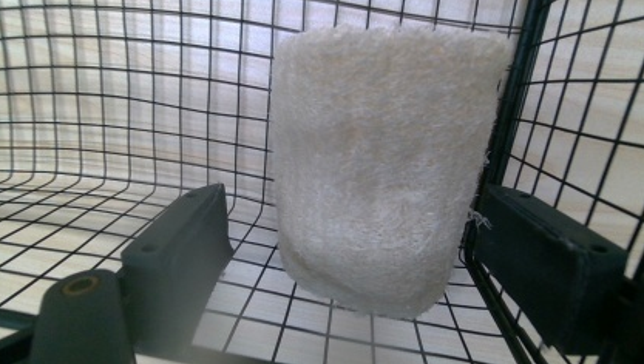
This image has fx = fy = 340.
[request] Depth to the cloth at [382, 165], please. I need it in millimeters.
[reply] In this image, the depth of the cloth at [382, 165] is roughly 81 mm.
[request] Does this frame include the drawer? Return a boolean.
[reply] false
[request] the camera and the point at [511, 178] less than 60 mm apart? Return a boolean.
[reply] false
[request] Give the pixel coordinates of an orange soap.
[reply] I'd need a view that shows the orange soap, and this one doesn't.
